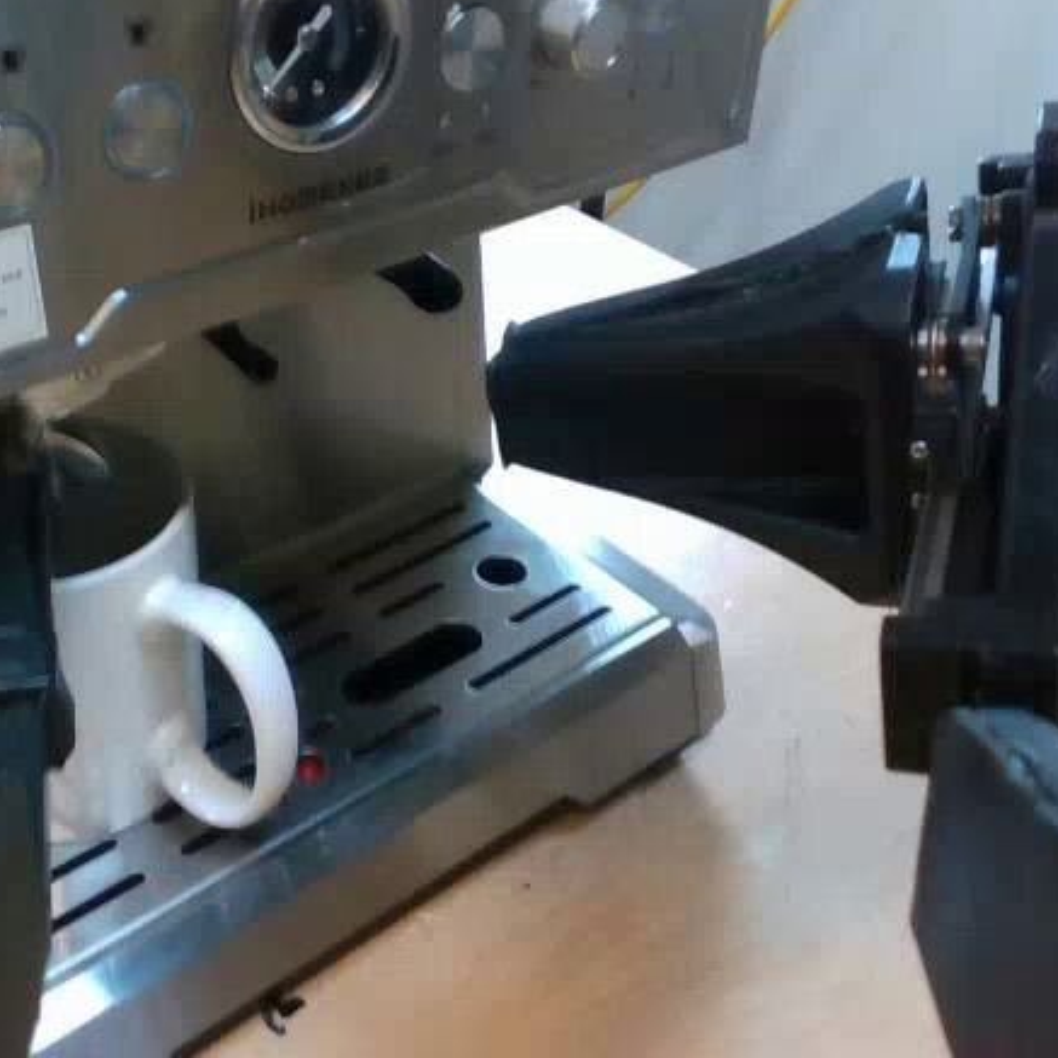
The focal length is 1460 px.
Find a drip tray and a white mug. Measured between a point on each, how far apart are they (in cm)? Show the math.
Drip tray: at (487, 681), depth ~ 47.8 cm
White mug: at (131, 608), depth ~ 37.9 cm
Gap in the image plane ~ 10.0 cm
Depth gap = 47.8 - 37.9 = 9.9 cm
Distance = sqrt(gap in the image plane**2 + depth gap**2) = sqrt(10.0**2 + 9.9**2) = 14.1 cm
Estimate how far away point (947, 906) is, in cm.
11.5
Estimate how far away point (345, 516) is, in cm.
54.1
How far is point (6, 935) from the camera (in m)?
0.11
